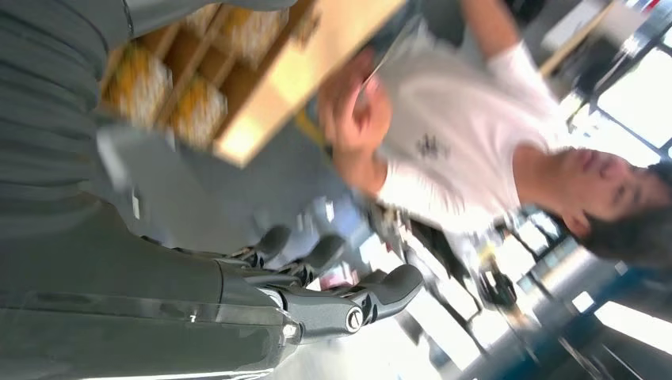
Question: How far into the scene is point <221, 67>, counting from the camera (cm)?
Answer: ~27.9cm

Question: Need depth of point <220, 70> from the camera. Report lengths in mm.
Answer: ~280mm

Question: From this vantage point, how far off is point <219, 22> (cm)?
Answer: ~25.9cm

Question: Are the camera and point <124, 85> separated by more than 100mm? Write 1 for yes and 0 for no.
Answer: 1

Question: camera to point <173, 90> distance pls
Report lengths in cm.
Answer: ~27.3cm

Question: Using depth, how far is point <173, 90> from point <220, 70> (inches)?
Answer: ~1.6in

